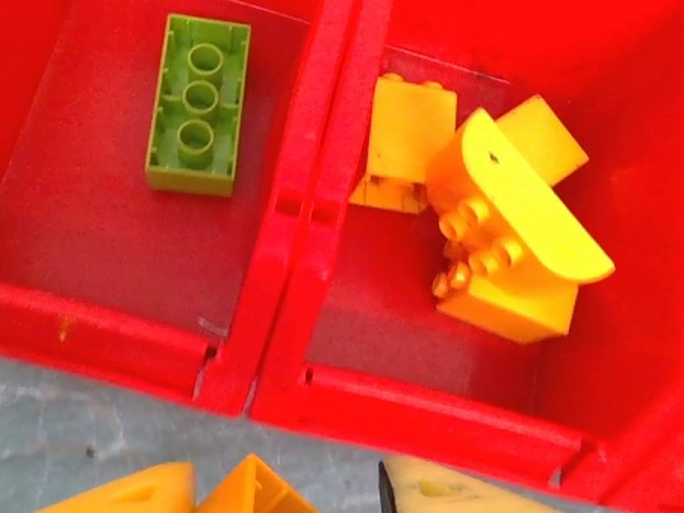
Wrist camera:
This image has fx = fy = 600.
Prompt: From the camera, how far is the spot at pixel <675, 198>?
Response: 195 millimetres from the camera.

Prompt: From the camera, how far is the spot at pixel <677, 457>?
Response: 185 millimetres from the camera.

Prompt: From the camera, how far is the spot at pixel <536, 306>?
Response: 210 millimetres from the camera.

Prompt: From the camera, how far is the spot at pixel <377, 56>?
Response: 172 millimetres from the camera.

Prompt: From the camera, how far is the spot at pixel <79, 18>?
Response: 237 millimetres from the camera.

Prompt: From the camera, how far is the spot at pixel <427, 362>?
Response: 234 millimetres from the camera.

